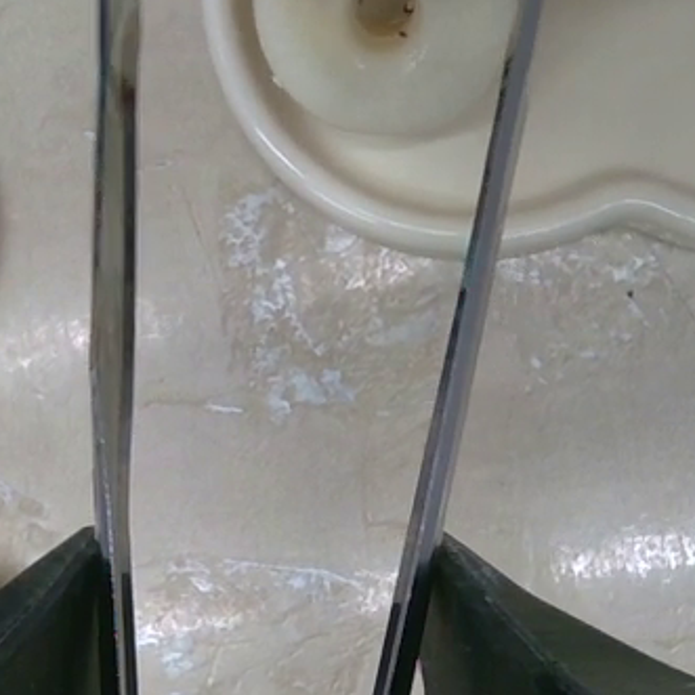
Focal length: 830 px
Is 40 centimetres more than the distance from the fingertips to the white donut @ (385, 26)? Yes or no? Yes
